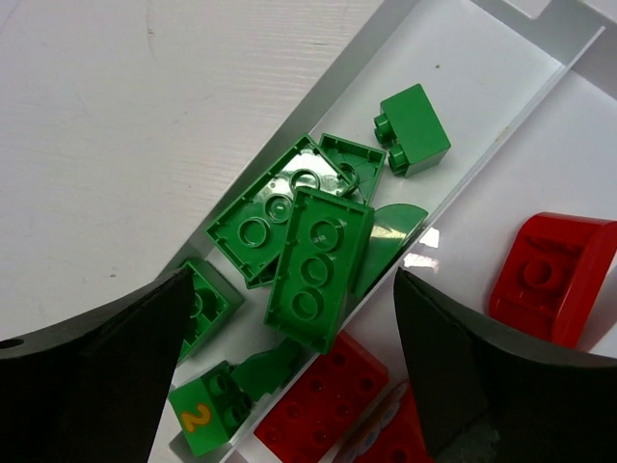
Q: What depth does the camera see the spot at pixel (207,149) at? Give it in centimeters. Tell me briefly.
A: The estimated depth of the spot at pixel (207,149) from the camera is 21.5cm.
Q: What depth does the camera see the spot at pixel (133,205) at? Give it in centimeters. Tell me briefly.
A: The estimated depth of the spot at pixel (133,205) from the camera is 22.1cm.
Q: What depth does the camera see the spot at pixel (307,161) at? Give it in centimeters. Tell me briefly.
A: The estimated depth of the spot at pixel (307,161) from the camera is 16.8cm.
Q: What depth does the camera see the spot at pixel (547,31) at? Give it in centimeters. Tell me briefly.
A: The estimated depth of the spot at pixel (547,31) from the camera is 17.5cm.
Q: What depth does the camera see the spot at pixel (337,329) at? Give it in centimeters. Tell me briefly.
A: The estimated depth of the spot at pixel (337,329) from the camera is 16.1cm.
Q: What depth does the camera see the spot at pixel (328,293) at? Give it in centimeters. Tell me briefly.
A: The estimated depth of the spot at pixel (328,293) from the camera is 15.6cm.
